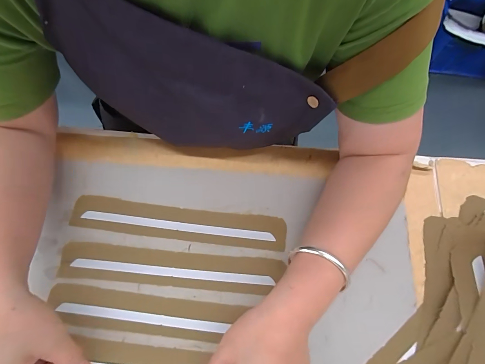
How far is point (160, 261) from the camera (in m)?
0.311
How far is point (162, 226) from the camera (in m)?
0.329
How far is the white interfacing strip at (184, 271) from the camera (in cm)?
31.3
